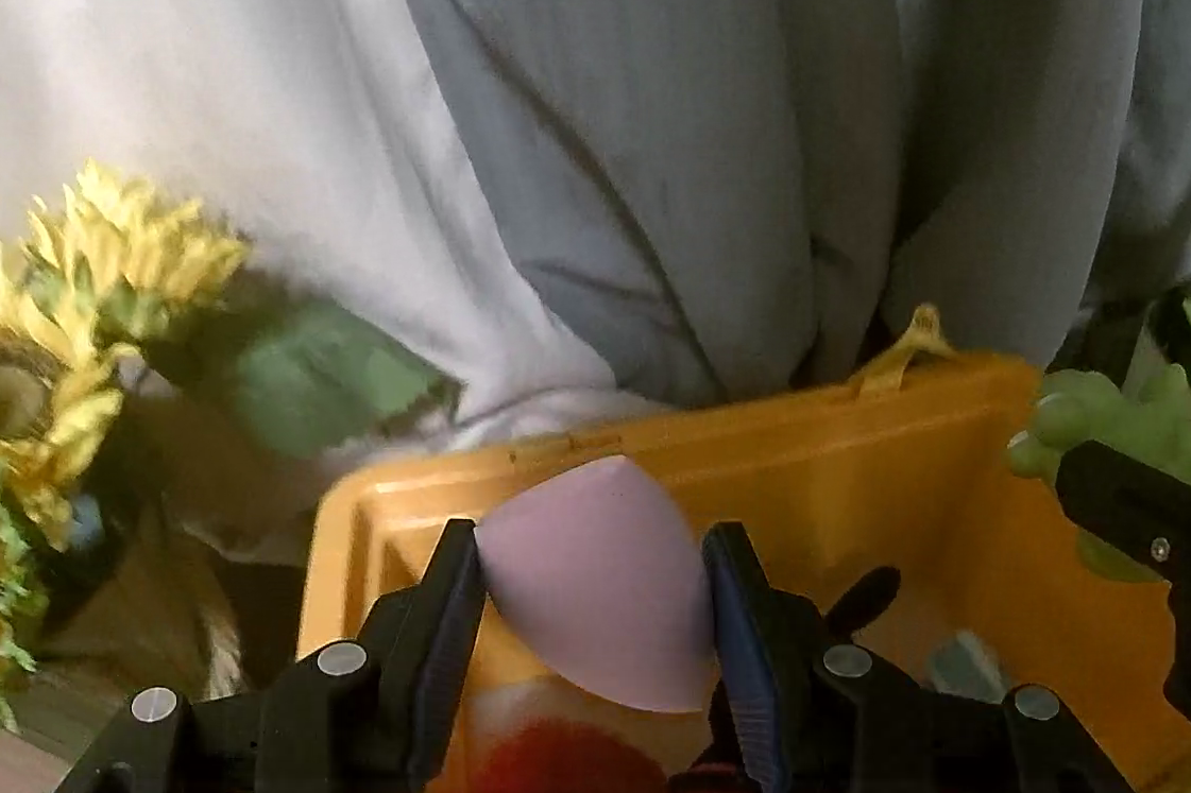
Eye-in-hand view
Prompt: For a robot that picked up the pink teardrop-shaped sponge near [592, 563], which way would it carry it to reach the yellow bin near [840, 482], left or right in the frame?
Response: right

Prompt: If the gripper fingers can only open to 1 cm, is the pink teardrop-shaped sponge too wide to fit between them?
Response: yes

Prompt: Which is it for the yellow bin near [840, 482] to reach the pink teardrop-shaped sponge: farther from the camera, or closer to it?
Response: closer

